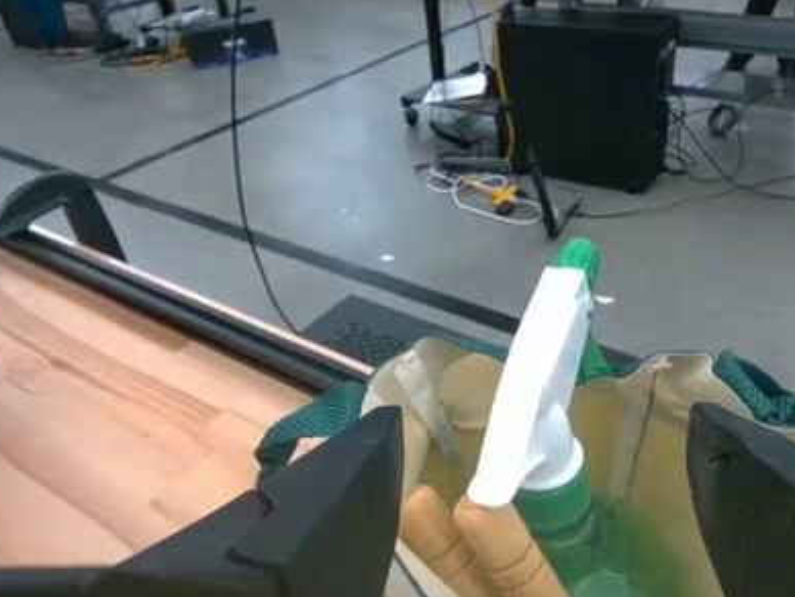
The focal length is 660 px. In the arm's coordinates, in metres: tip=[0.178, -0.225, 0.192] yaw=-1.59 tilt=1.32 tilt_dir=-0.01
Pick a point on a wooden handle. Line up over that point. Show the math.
Wooden handle: at (507, 553)
Spot straight below the gripper: below the image
Error right in the image: about -0.008 m
Error up in the image: about 0.023 m
Image right, in the arm's axes = (cos(yaw), sin(yaw)) = (cos(-1.59), sin(-1.59)) = (-0.019, -1.000)
Image up, in the arm's axes = (-sin(yaw), cos(yaw)) = (1.000, -0.019)
Move = error right * image right + error up * image up = -0.008 * (-0.019, -1.000) + 0.023 * (1.000, -0.019) = (0.023, 0.008) m
Target = tip + move = (0.178, -0.225) + (0.023, 0.008) = (0.201, -0.217) m
Length of the move = sqrt(0.023^2 + 0.008^2) = 0.024 m
Lined up before the move (within 0.02 m)? 0.024 >= 0.02, so no
